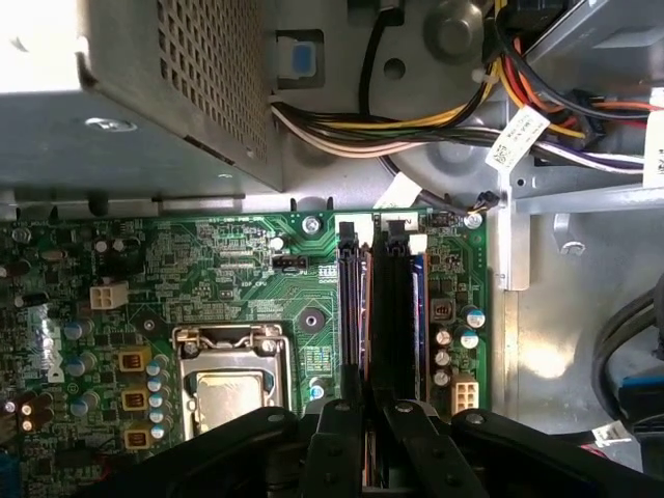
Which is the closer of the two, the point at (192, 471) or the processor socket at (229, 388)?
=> Looks like the point at (192, 471).
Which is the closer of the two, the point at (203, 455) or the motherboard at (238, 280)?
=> Looks like the point at (203, 455).
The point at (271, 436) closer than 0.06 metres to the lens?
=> nope
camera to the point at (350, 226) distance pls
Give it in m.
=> That's 0.169 metres.
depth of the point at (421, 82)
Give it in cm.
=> I'd estimate 18.9 centimetres.
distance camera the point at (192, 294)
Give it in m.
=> The point at (192, 294) sits about 0.187 metres away.
